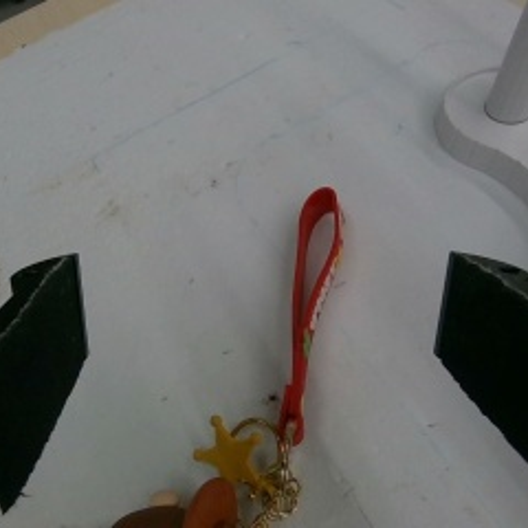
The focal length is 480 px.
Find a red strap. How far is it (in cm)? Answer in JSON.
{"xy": [322, 203], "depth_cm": 21.3}
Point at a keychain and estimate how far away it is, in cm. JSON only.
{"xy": [273, 487], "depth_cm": 16.2}
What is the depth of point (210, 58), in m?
0.30
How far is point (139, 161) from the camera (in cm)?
26.5
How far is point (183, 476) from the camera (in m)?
0.18
